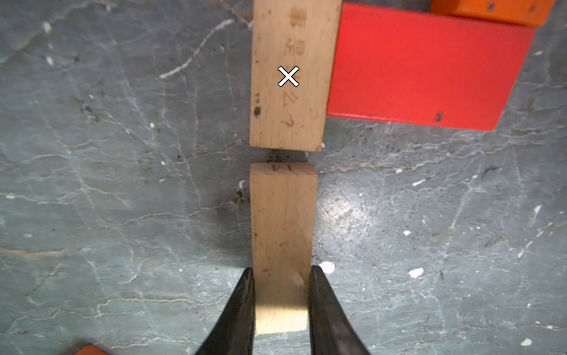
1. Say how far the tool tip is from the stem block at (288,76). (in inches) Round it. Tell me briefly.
Close to 3 inches.
